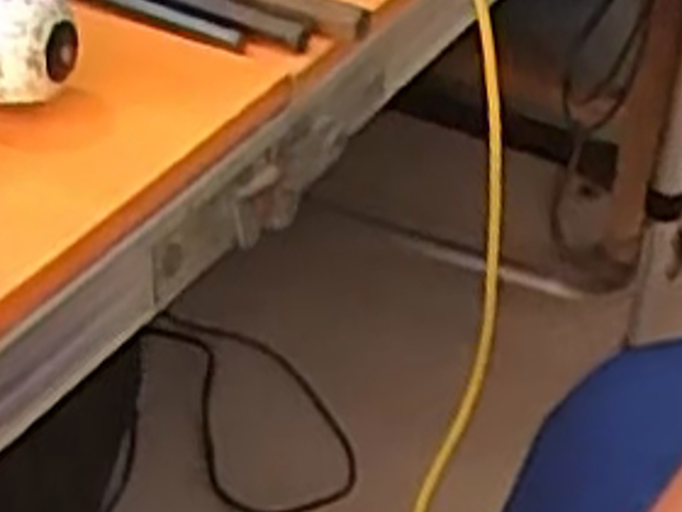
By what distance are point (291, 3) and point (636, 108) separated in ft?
2.160

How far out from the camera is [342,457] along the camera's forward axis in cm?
92.4

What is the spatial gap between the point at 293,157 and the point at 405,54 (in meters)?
0.075

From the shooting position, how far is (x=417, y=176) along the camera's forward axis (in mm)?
1064

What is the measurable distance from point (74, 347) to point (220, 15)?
114 millimetres

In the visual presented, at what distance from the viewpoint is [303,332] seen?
106.7cm

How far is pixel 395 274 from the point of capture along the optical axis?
109.6cm

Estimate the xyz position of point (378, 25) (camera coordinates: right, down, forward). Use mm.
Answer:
(11, -69, 466)

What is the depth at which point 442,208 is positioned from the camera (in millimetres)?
1096

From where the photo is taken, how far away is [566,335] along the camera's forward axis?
111.4 cm

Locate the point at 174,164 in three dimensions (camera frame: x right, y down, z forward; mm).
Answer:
(-42, -23, 390)

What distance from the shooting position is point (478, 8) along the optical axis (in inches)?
21.05

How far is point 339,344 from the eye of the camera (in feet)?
3.589

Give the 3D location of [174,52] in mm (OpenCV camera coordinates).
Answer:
(-47, -58, 435)

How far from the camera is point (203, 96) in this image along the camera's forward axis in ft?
1.385

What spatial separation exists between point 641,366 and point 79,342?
0.478ft
